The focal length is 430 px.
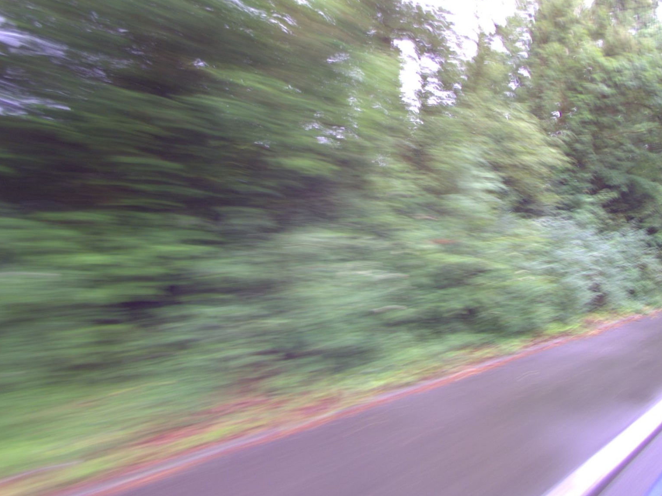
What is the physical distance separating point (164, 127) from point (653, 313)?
1043cm

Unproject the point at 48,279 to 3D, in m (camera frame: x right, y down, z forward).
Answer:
(-1.93, 0.21, 3.01)

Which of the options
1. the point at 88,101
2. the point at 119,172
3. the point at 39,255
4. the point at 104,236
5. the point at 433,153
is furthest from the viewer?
the point at 433,153

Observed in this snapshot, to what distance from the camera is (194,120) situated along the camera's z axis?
3.60 metres

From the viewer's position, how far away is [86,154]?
3687 millimetres

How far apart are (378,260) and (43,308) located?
353 centimetres

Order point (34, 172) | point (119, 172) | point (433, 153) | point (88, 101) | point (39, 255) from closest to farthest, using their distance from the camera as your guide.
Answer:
1. point (88, 101)
2. point (39, 255)
3. point (119, 172)
4. point (34, 172)
5. point (433, 153)

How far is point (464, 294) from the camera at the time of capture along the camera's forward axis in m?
5.99

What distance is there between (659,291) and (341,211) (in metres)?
10.5

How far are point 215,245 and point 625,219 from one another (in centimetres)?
1240

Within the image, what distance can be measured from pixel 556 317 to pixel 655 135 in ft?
38.1

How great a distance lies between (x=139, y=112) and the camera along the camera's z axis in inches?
145

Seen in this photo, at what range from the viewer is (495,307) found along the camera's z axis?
6449 mm

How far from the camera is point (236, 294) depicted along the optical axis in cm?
441

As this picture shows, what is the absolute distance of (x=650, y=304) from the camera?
33.7 ft

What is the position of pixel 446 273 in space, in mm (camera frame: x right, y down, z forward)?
(1893, 405, 7031)

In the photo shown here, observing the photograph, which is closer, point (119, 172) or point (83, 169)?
point (119, 172)

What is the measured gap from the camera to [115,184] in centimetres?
432

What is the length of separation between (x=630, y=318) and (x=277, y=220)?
7.55 m

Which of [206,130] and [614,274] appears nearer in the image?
[206,130]

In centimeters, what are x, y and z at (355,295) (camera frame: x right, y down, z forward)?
(26, 47, 449)

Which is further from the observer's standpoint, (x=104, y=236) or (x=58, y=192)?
(x=58, y=192)

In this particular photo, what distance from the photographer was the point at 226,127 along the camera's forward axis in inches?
149
